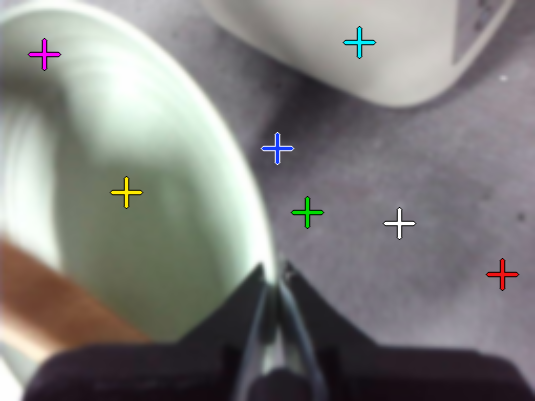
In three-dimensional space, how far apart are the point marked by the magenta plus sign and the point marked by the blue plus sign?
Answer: The estimated distance from the point marked by the blue plus sign to the point marked by the magenta plus sign is 200 millimetres.
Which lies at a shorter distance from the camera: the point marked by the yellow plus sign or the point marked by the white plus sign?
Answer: Of the point marked by the yellow plus sign and the point marked by the white plus sign, nearest the camera position is the point marked by the yellow plus sign.
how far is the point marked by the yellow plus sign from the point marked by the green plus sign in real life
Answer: Measured point to point, the point marked by the green plus sign and the point marked by the yellow plus sign are 164 millimetres apart.
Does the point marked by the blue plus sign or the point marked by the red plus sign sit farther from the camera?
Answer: In terms of distance to the camera, between the point marked by the blue plus sign and the point marked by the red plus sign the larger belongs to the point marked by the blue plus sign.
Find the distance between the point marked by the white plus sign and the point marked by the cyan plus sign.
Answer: The point marked by the white plus sign and the point marked by the cyan plus sign are 132 millimetres apart.
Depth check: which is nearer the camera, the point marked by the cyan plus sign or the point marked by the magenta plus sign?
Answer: Of the point marked by the magenta plus sign and the point marked by the cyan plus sign, the one nearer the lens is the point marked by the magenta plus sign.
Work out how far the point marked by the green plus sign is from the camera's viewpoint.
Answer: From the lens, the point marked by the green plus sign is about 308 millimetres away.
